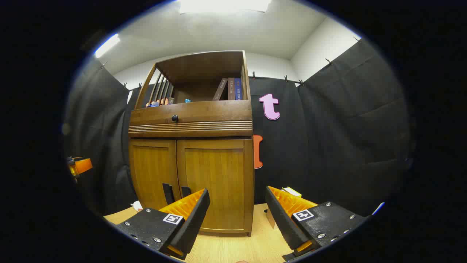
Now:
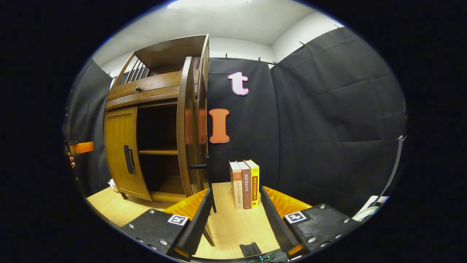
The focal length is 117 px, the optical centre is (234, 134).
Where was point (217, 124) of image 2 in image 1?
hidden
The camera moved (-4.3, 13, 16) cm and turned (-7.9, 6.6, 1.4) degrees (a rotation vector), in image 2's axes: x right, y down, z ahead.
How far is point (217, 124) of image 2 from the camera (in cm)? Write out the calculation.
In image 1: hidden, so can't triangulate
Estimated depth ≈ 87.5 cm
